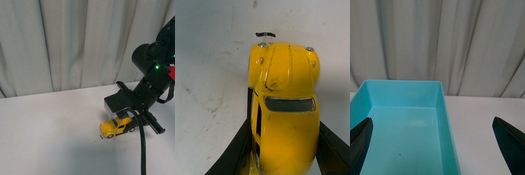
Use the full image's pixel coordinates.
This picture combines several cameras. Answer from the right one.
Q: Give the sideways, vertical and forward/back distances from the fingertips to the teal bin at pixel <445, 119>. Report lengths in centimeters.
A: right by 5.5 / down by 15.9 / forward by 17.5
